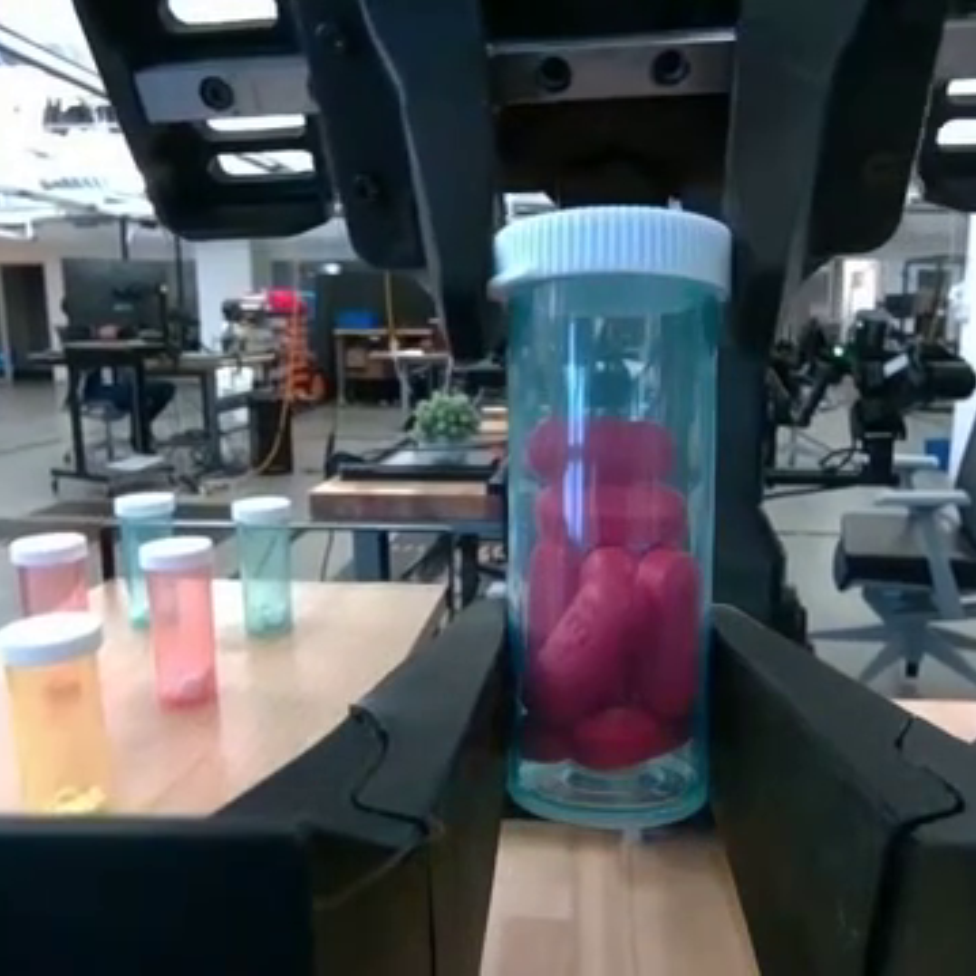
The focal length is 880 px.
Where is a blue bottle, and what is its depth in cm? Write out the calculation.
Pixel: (613, 284)
Edges: (586, 823), (614, 207)
Size in the image = √((614 - 586)² + (823 - 207)²) = 617 px
Real size ≈ 6.5 cm
Distance from the camera = focal length × real size / size in the image = 880 × 6.5 / 617 = 9.3 cm
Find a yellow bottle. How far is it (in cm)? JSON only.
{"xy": [50, 645], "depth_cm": 23.4}
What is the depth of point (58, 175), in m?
4.752
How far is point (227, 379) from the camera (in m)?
5.011
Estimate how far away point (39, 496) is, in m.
4.671
